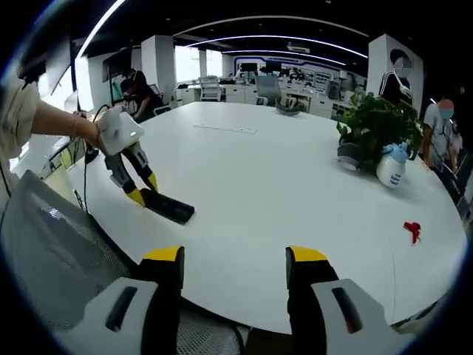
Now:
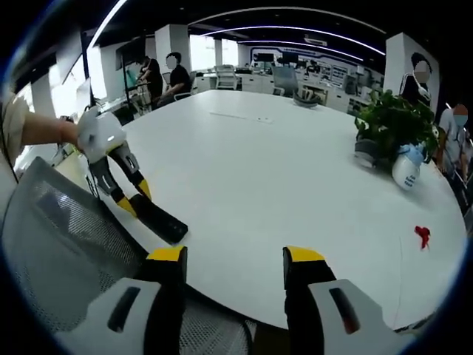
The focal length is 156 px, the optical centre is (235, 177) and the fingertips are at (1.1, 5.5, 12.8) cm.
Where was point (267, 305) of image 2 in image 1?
[262, 308]
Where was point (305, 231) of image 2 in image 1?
[295, 235]
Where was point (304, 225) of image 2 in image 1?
[294, 229]
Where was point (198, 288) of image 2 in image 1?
[191, 298]
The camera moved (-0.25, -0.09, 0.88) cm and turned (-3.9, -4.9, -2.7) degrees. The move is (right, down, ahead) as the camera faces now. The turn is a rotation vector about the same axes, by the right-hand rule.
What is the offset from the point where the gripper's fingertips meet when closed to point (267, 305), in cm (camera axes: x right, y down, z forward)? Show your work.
In image 1: (262, 308)
Lens distortion: too large to triangulate
Estimated depth ≈ 15.1 cm
Right of the camera ≈ 4.3 cm
Down from the camera ≈ 16.8 cm
From the fingertips = (right, down, depth) − fingertips = (4.3, 16.8, 15.1) − (1.1, 5.5, 12.8) = (3.2, 11.3, 2.3) cm
Would closing now pinch that exact spot? no
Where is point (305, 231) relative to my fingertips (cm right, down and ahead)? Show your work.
In image 1: (295, 235)
Lens distortion: too large to triangulate
Estimated depth ≈ 23.5 cm
Right of the camera ≈ 12.0 cm
Down from the camera ≈ 9.2 cm
From the fingertips = (right, down, depth) − fingertips = (12.0, 9.2, 23.5) − (1.1, 5.5, 12.8) = (10.9, 3.7, 10.7) cm
Would closing now pinch that exact spot? no
